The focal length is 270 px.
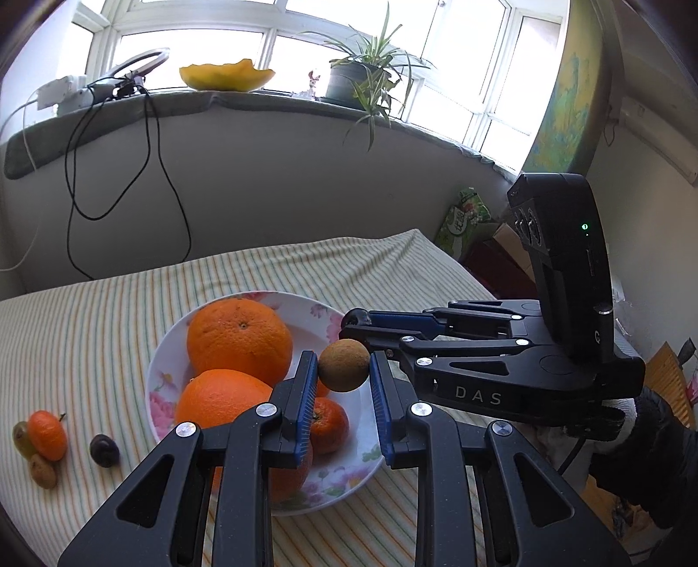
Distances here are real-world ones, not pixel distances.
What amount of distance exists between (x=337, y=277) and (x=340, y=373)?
0.696ft

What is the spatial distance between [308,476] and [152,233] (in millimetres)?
462

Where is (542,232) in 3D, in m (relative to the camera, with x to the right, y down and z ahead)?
(0.077, -0.022, 0.082)

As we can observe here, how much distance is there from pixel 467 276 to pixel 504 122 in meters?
1.836

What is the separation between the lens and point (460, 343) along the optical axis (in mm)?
118

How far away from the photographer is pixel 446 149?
2.033ft

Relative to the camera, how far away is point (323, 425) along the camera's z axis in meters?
0.144

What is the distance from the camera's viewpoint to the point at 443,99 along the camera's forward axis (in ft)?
4.317

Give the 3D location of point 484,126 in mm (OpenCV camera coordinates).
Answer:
(1062, -1237, 1544)

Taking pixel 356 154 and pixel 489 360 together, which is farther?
pixel 356 154

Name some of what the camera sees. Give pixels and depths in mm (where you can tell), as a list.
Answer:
- yellow bowl [227, 77]: 303 mm
- green bag [465, 220]: 754 mm
- small round brown fruit [343, 365]: 115 mm
- dark fruit [104, 450]
- floral plate [168, 353]: 158 mm
- mandarin [47, 434]

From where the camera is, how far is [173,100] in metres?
0.267

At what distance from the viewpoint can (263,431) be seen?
6.9cm

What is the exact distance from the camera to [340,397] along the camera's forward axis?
19.3 centimetres

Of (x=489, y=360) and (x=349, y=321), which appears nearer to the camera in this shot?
(x=489, y=360)

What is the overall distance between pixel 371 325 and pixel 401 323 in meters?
0.021

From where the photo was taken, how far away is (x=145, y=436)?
12.8cm
